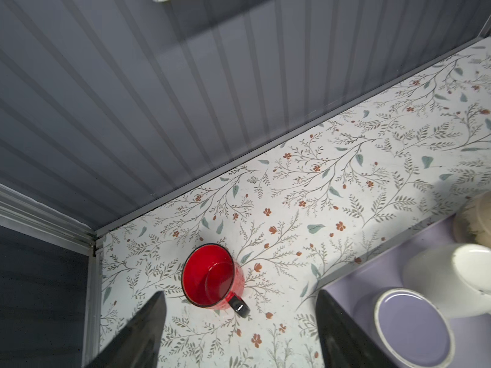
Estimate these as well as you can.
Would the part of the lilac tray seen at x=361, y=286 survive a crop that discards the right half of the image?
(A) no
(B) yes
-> A
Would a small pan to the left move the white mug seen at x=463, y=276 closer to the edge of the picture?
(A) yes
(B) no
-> A
